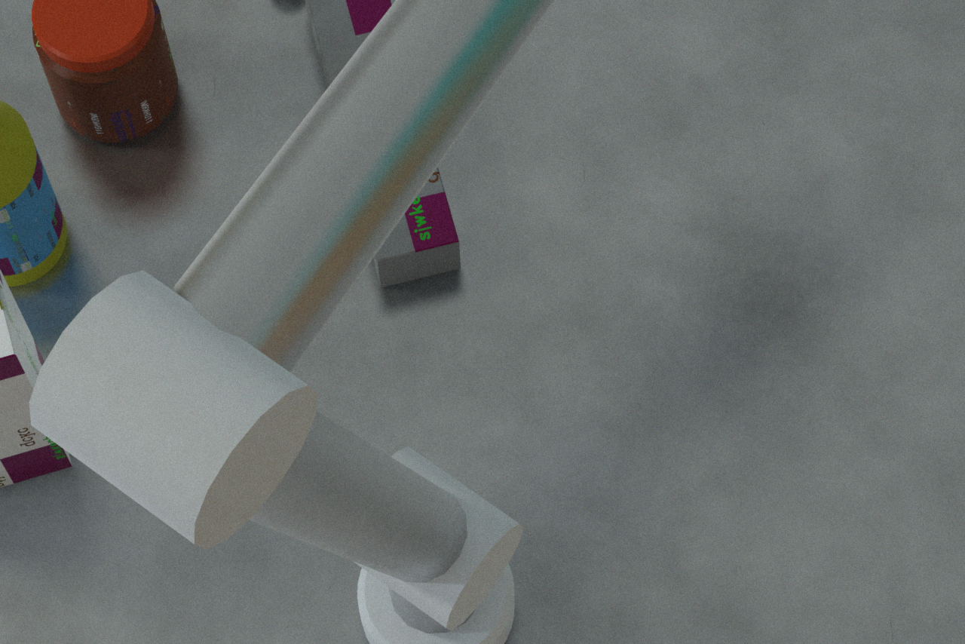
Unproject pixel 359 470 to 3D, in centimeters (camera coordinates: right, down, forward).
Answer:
(-4.7, 5.7, 92.3)

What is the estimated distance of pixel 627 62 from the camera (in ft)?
4.641

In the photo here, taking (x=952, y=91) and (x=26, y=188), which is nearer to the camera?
(x=26, y=188)

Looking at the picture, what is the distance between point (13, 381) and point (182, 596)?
16.5cm

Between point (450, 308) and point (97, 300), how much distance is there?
1.995ft

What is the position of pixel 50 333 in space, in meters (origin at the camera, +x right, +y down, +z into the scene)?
(-0.244, 0.007, 1.351)

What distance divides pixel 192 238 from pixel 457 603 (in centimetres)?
33.0

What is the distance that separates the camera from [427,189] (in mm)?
1342

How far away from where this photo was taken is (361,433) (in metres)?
1.324

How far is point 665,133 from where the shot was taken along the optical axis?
1395mm

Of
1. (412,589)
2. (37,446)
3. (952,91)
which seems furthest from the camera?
(952,91)

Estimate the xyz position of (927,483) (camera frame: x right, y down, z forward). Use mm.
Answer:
(243, 88, 1306)

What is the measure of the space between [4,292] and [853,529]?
0.469 m

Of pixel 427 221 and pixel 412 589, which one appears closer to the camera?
pixel 412 589

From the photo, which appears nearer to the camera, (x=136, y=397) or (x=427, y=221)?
(x=136, y=397)

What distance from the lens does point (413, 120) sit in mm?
835

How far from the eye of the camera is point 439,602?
1.144 metres

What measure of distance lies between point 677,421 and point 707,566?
3.33 inches

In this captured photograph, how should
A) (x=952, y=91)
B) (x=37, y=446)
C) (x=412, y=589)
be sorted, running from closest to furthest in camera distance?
(x=412, y=589), (x=37, y=446), (x=952, y=91)

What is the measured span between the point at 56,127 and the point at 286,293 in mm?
658

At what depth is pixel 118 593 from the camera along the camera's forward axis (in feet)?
4.230

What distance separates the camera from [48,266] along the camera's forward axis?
136.3cm

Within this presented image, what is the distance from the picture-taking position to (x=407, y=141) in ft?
2.729
